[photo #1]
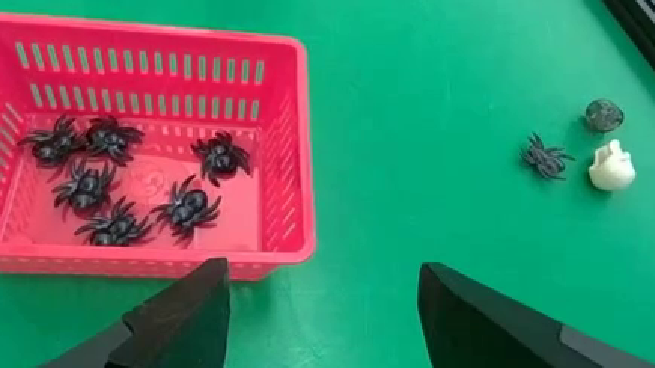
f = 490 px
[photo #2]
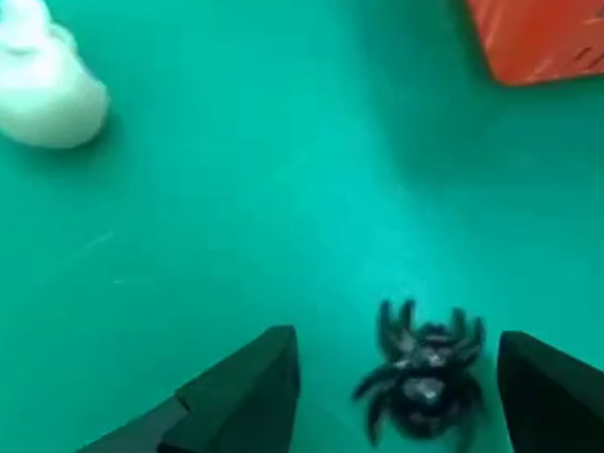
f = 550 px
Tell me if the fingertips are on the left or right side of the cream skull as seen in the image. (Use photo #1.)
Left.
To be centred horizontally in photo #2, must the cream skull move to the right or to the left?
Right.
